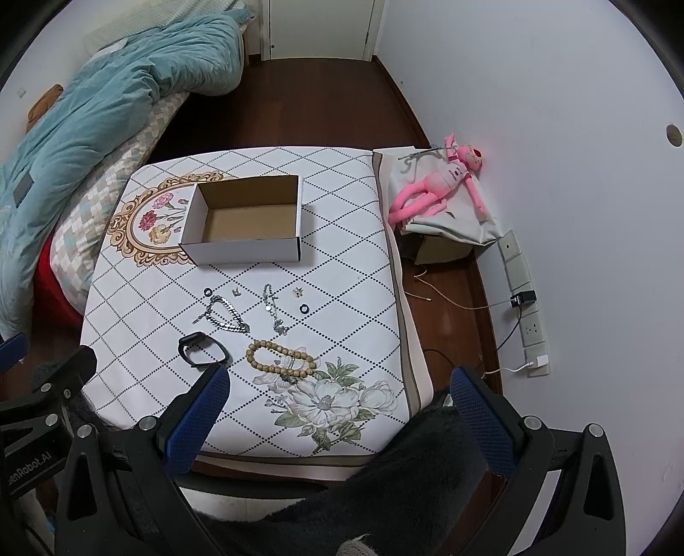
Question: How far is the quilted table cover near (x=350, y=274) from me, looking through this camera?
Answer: 40.7 centimetres.

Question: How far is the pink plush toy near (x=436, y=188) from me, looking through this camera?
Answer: 80.0 centimetres.

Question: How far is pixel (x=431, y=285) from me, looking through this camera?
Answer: 90.7 centimetres.

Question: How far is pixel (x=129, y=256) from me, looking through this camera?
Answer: 37.5 centimetres.

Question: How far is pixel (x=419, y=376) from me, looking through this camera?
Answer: 38.6 centimetres.

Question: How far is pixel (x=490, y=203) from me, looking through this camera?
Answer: 74.4 centimetres.

